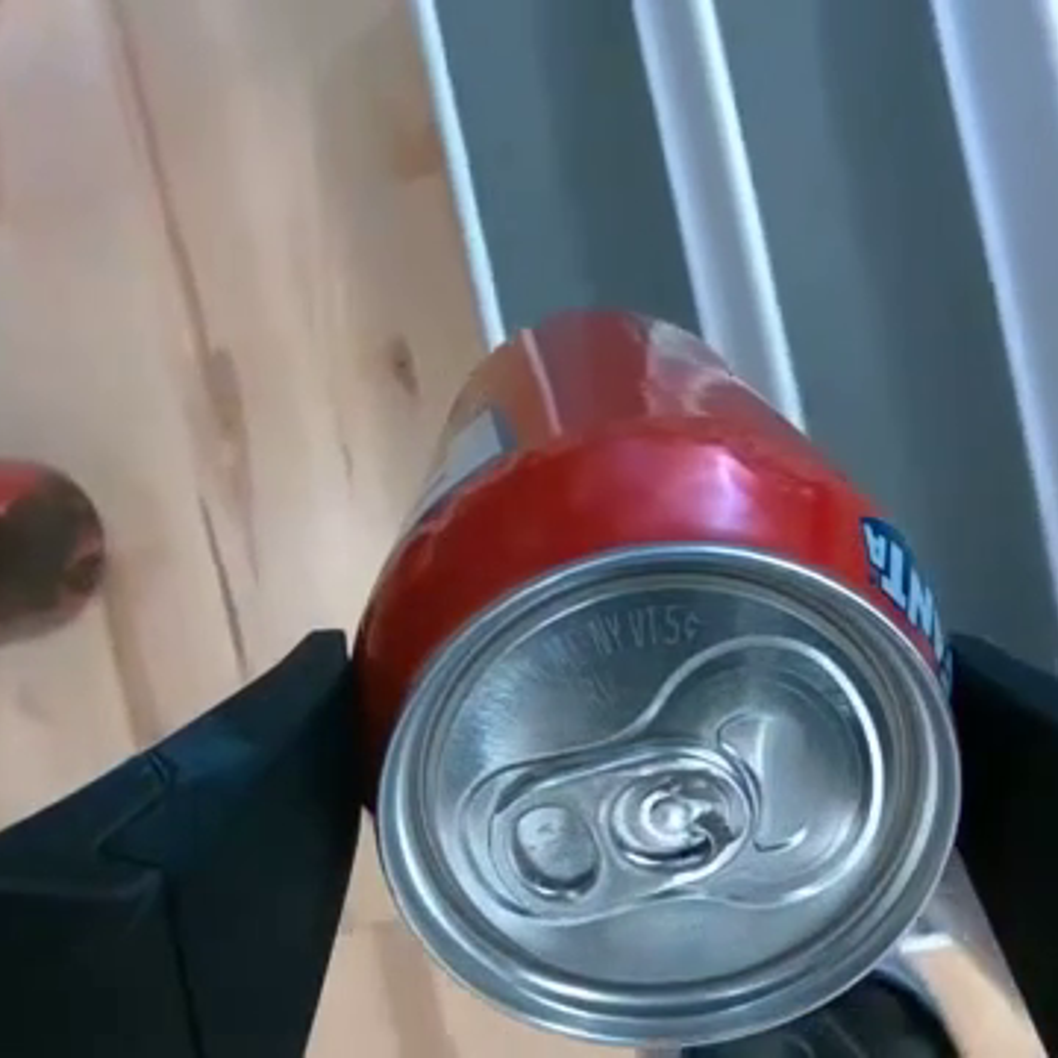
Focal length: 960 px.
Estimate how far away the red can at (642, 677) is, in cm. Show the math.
True span ≈ 5.5 cm
Opposite edges: (363, 708), (939, 646)
Span in the image = √((939 - 363)² + (708 - 646)²) = 579 px
Depth = focal length · true span / span in the image = 960 · 5.5 / 579 = 9.1 cm
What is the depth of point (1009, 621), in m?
0.284
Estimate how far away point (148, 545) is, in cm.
34.9
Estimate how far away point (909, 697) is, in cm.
8.8
